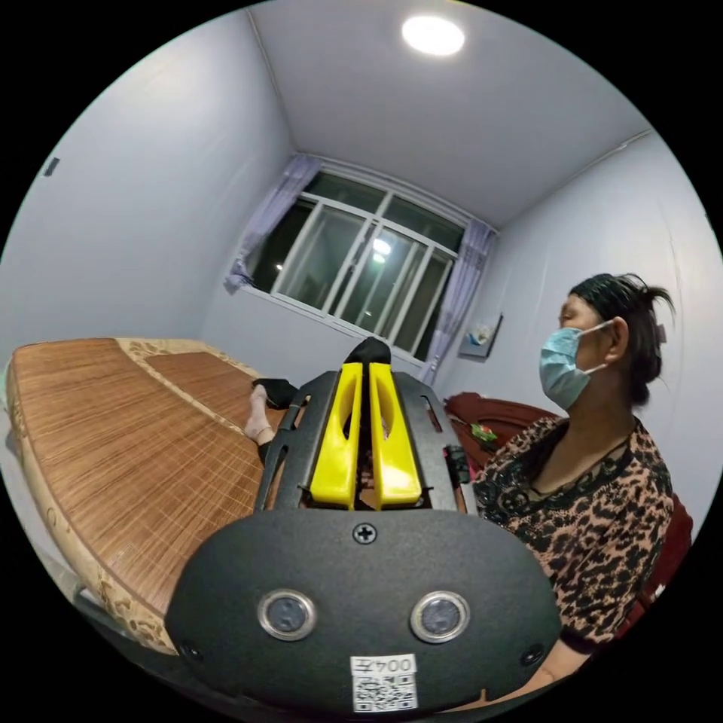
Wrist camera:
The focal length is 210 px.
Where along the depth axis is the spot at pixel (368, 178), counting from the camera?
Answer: The spot at pixel (368, 178) sits about 3.448 m away.
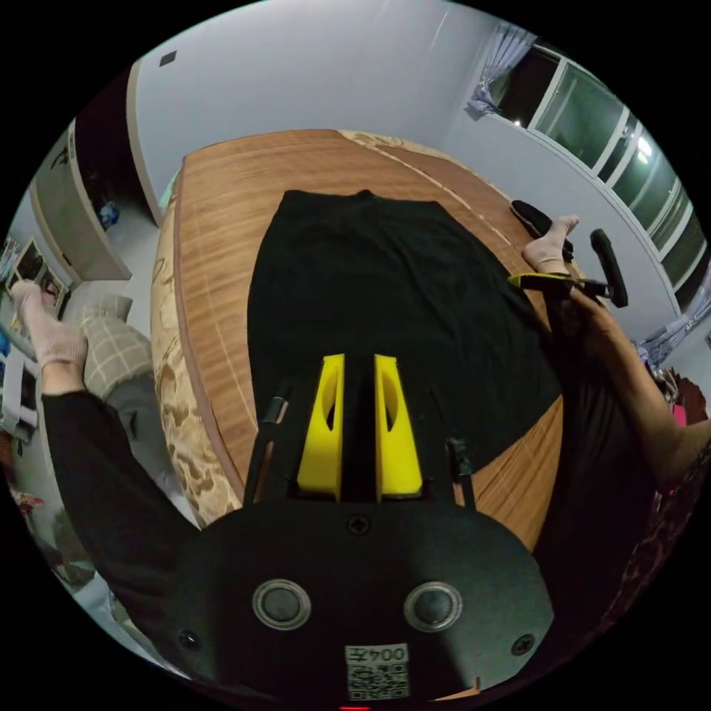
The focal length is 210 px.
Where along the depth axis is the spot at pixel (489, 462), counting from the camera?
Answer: The spot at pixel (489, 462) sits about 0.328 m away.
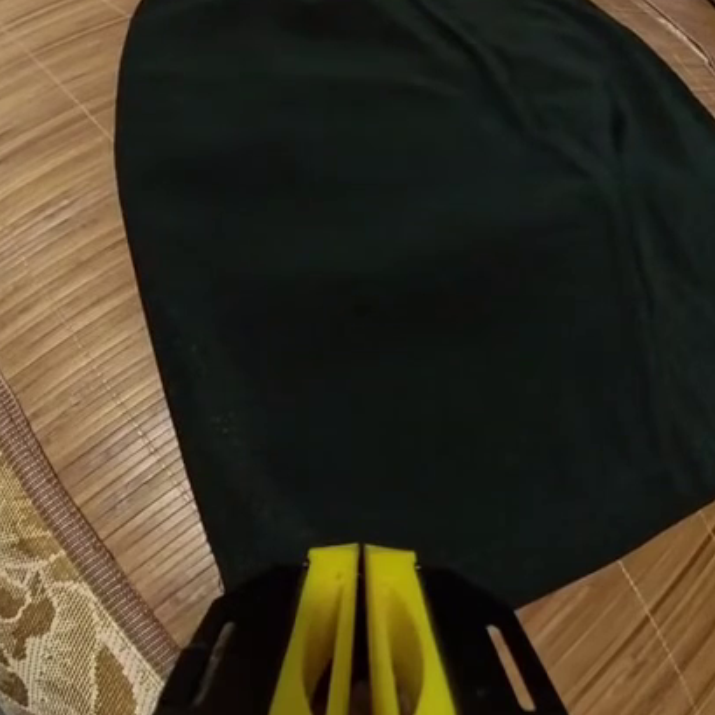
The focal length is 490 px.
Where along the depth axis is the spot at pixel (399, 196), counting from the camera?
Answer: The spot at pixel (399, 196) sits about 0.395 m away.
